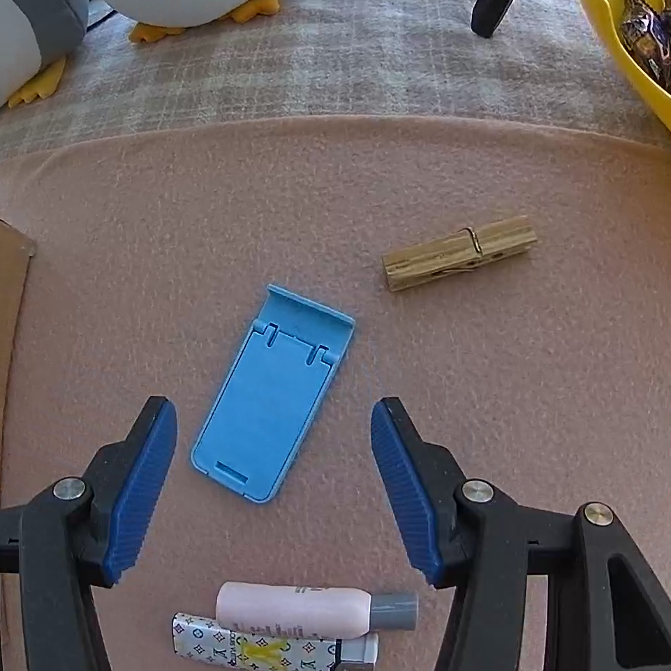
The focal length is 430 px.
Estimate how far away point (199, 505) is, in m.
0.15
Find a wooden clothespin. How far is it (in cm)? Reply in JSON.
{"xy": [459, 253], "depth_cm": 14.2}
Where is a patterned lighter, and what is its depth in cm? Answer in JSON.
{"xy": [264, 651], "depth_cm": 12.1}
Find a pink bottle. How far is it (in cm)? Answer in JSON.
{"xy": [306, 609], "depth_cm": 11.7}
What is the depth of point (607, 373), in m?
0.12
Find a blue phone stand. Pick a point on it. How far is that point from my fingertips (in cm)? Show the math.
Where the fingertips would meet: at (275, 413), depth ≈ 12.9 cm
Blue phone stand: at (274, 403), depth ≈ 15.4 cm
Forward = object depth - fingertip depth = 15.4 - 12.9 = 2.5 cm
Right of the fingertips ≈ 0.0 cm
Down from the fingertips ≈ 0.4 cm
Distance = √(forward² + right² + down²) = √(2.5² + 0.0² + 0.4²) = 2.5 cm
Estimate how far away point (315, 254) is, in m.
0.17
